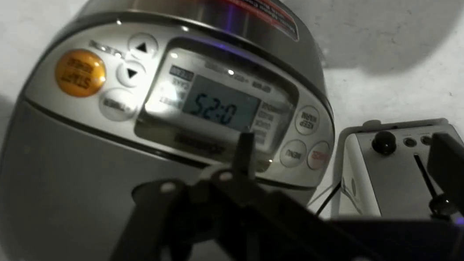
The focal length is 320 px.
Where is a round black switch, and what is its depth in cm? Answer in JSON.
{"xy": [384, 138], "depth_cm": 40.6}
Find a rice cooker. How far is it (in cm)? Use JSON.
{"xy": [179, 67], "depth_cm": 18.1}
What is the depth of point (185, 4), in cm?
20.0
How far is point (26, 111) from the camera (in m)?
0.172
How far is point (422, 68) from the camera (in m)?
0.394
